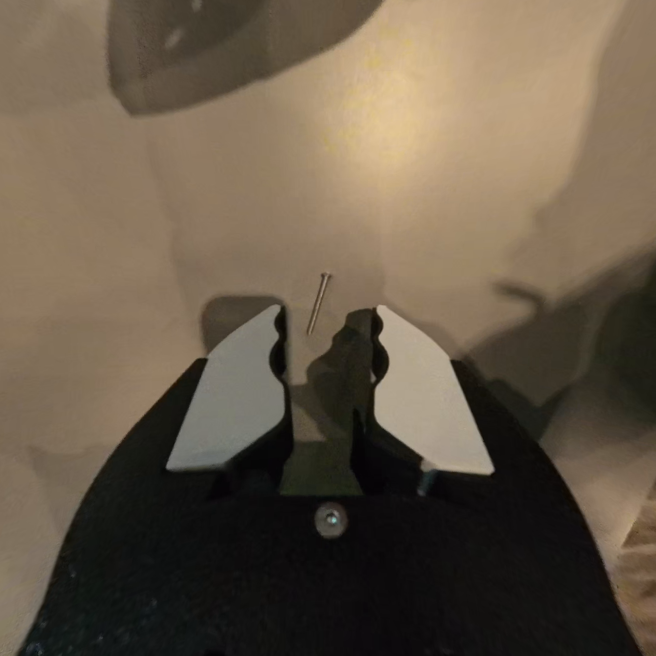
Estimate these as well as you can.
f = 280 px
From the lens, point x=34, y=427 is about 17.4 centimeters away.
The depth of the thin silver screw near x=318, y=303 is 15.4 centimeters.
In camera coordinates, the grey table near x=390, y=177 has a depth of 13.5 centimeters.
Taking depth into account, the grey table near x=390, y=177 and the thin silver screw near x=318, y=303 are 7.2 centimeters apart.
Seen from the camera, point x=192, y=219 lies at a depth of 13.8 centimeters.
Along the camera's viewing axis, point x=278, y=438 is 7.0 centimeters out.
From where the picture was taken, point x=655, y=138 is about 13.4 centimeters away.
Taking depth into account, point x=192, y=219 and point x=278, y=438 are 12.0 centimeters apart.
